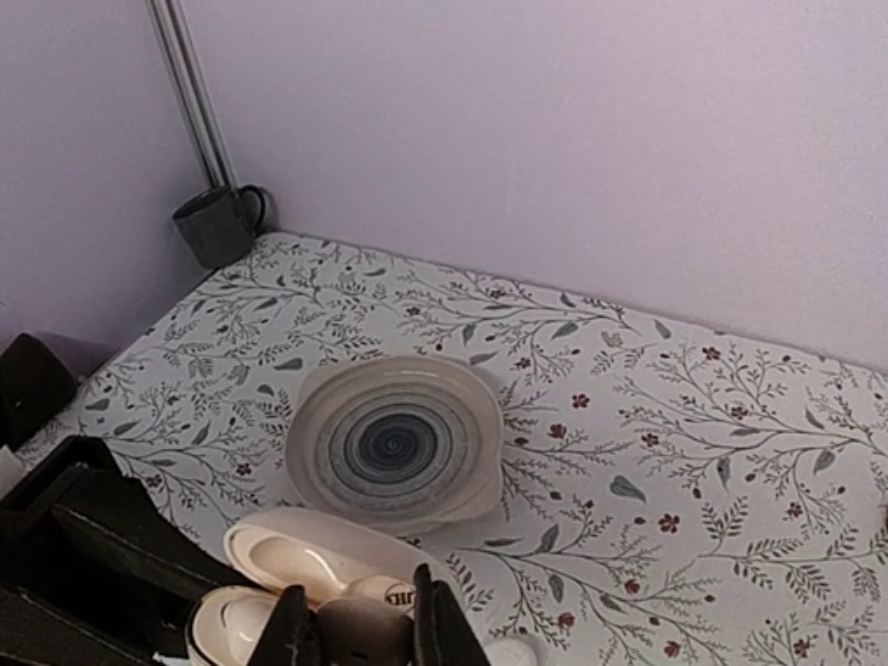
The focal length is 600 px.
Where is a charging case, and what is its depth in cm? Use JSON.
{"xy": [284, 546], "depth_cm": 11.3}
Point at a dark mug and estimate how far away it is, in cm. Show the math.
Position in the image: (214, 222)
Edges: (187, 242), (264, 204)
Apparent size = √((264 - 187)² + (242 - 204)²) = 86 px
Actual size ≈ 11.8 cm
Distance = focal length · actual size / apparent size = 600 · 11.8 / 86 = 82.3 cm
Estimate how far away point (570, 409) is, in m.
0.491
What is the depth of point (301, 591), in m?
0.088
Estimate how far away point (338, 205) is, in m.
0.746
